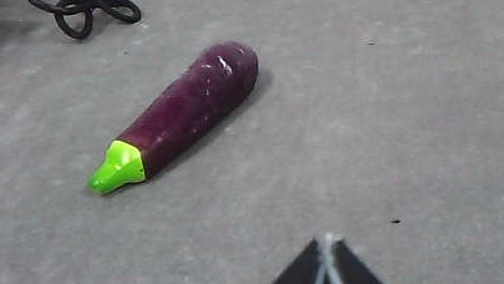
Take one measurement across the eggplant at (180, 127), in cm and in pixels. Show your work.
Physical span ≈ 3.7 cm
Edge pixels: (154, 101), (195, 142)
Apparent span = sqrt((195 - 154)^2 + (142 - 101)^2) = 58 px
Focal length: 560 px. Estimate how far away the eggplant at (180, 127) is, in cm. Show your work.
Distance from the camera = focal length * physical span / apparent span = 560 * 3.7 / 58 = 35.7 cm
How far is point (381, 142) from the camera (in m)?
0.377
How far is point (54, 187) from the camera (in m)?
0.345
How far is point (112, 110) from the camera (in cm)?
42.3
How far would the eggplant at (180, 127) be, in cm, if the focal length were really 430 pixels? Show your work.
Distance from the camera = focal length * physical span / apparent span = 430 * 3.7 / 58 = 27.4 cm
